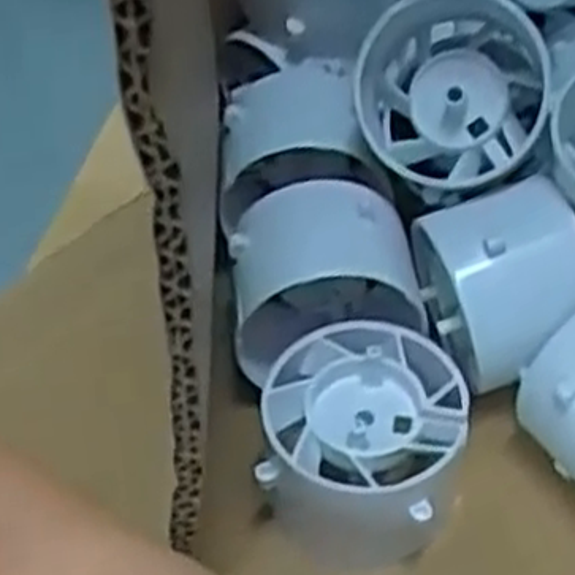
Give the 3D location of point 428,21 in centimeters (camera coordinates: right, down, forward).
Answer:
(3.7, -6.9, 30.0)

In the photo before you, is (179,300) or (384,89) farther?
(384,89)

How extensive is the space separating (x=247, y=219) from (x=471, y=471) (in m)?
0.087

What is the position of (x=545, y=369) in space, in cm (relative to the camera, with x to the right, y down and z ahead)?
(6.1, 1.9, 26.9)

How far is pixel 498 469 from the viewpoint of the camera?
0.295 m

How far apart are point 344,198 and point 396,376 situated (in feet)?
0.154

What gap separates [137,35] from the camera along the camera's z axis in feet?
0.459

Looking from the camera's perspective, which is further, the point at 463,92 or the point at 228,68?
the point at 228,68

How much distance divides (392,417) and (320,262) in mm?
41

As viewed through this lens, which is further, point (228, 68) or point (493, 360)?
point (228, 68)

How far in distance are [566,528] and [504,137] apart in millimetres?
104

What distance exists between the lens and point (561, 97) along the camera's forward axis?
286 millimetres

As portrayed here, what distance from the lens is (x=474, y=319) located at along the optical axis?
288mm

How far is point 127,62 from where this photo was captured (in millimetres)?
142

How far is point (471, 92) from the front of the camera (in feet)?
0.993

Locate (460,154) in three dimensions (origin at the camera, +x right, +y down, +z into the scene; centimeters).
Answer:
(4.6, -3.6, 30.9)

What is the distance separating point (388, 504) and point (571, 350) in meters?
0.056

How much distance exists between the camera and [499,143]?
31.0cm

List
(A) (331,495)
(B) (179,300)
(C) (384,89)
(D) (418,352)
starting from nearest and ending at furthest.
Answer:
(B) (179,300) < (A) (331,495) < (D) (418,352) < (C) (384,89)

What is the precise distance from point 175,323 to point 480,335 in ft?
0.410

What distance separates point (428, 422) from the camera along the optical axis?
26.6 cm

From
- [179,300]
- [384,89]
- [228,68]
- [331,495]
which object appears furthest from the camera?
[228,68]

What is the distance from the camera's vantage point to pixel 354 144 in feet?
1.014
